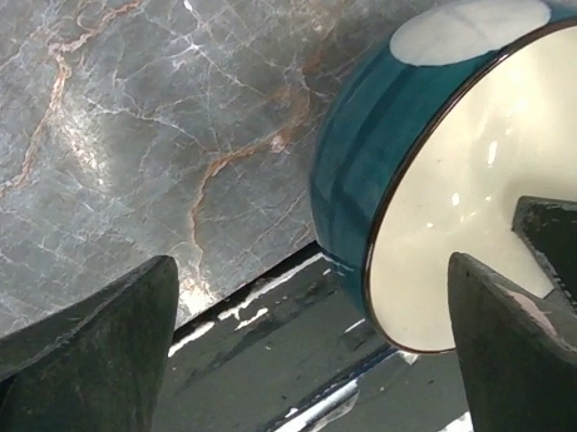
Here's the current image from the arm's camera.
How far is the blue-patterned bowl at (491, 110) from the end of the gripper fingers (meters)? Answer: 0.085
